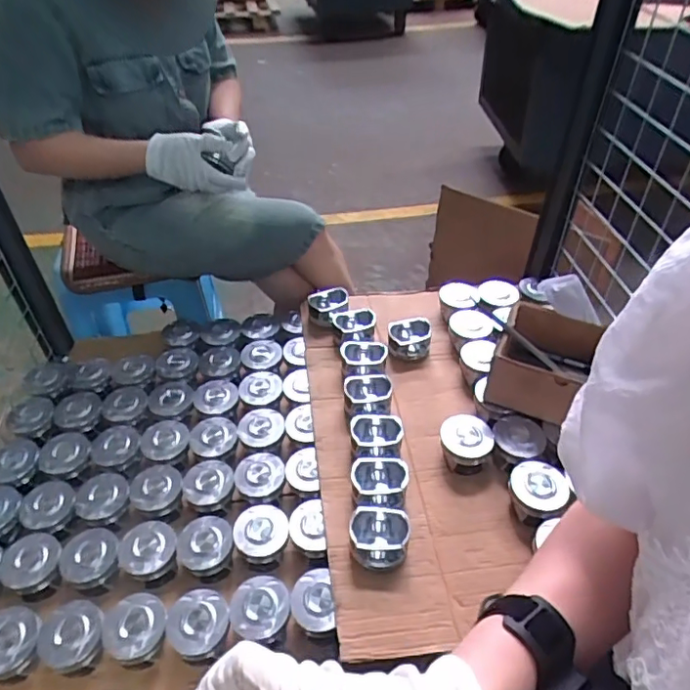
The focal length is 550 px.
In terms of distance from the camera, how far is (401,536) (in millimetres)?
711

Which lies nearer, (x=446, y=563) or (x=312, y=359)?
(x=446, y=563)

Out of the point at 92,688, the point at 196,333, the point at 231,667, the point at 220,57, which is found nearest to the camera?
the point at 231,667

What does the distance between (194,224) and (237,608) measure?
2.021 feet

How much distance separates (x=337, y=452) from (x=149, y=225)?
1.692 feet

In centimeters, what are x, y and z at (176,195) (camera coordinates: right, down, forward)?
(-28.0, -24.8, 92.2)

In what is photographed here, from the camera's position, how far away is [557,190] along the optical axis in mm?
940

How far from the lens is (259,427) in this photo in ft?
2.873

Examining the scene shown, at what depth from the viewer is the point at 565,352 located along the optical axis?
864 millimetres

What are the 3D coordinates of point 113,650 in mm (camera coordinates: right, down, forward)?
(-269, 355, 645)

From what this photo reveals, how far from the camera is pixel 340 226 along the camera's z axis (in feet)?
6.335

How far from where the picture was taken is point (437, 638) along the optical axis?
642mm

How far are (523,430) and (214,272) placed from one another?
2.141 feet

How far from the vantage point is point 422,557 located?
28.19 inches

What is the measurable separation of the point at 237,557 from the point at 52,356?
570 mm

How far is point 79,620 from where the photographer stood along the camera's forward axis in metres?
0.673

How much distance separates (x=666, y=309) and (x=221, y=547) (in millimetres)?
641

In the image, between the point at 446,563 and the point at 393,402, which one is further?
the point at 393,402

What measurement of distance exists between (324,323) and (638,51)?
2.026 ft

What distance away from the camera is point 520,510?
74.0 centimetres

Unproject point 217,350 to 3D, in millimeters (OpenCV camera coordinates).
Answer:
(-230, 10, 1002)

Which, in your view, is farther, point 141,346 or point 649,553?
point 141,346

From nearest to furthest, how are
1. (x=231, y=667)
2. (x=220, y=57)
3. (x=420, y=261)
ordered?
1. (x=231, y=667)
2. (x=220, y=57)
3. (x=420, y=261)
